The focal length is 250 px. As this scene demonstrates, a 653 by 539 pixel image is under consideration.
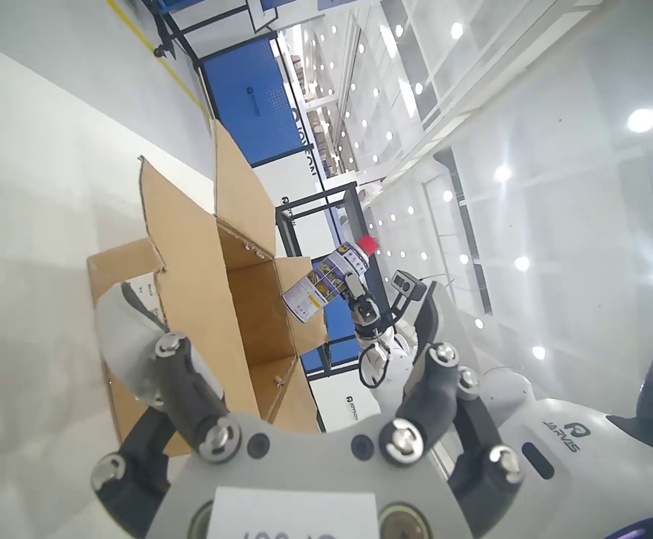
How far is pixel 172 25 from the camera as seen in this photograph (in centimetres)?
226.4

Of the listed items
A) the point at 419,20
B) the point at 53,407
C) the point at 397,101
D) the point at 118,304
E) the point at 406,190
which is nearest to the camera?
the point at 118,304

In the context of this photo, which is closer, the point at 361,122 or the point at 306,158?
the point at 306,158

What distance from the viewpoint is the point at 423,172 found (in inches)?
213.25

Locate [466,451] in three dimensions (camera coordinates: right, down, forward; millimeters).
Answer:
(47, 54, 71)

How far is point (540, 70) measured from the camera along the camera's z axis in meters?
2.96

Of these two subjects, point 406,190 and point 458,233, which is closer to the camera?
point 458,233

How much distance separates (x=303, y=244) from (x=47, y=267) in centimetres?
295.2

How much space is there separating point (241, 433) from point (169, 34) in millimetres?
3289

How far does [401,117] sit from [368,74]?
4.254 ft

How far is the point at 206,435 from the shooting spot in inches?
2.42

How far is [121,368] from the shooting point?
2.99 inches

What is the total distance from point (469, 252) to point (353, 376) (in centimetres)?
364.6

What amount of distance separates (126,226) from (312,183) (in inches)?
116.48

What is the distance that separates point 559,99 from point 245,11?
408.7cm

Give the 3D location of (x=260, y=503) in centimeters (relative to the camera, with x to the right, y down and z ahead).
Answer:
(-1.0, 4.6, 4.6)

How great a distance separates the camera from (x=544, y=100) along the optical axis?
10.023 ft

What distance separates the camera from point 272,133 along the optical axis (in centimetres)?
303.0

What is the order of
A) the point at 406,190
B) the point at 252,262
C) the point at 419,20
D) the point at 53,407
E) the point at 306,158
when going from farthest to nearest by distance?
the point at 406,190 → the point at 419,20 → the point at 306,158 → the point at 252,262 → the point at 53,407

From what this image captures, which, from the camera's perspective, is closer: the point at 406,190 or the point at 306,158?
the point at 306,158

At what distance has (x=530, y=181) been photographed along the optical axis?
11.673 feet

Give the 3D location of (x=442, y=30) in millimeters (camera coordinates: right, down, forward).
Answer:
(2066, -3860, 3568)

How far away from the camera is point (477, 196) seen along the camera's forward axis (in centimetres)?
440.9
